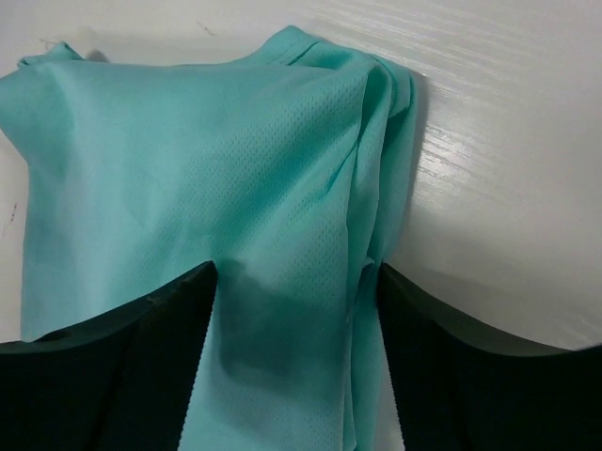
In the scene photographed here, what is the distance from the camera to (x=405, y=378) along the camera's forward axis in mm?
101

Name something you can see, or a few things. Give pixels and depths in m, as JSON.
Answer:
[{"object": "teal cloth", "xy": [189, 159], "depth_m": 0.133}]

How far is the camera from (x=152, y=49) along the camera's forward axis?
0.19m

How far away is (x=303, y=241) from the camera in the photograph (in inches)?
4.72

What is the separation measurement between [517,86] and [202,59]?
0.443ft

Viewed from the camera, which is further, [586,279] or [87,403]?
[586,279]

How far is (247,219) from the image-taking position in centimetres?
13.2

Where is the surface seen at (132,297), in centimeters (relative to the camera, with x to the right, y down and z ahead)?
(-7.7, 3.2, 15.9)

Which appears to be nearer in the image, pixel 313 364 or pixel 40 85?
pixel 313 364

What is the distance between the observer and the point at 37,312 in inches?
8.75

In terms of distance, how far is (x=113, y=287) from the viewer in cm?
16.3

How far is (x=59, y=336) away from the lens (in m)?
0.07

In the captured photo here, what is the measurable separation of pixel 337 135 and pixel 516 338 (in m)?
0.07

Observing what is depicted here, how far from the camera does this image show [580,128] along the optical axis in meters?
0.11

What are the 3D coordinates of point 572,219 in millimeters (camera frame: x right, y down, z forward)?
(82, -1, 114)

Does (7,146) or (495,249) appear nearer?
(495,249)

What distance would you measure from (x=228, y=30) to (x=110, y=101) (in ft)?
0.20

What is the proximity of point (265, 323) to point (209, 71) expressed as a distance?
0.316 ft
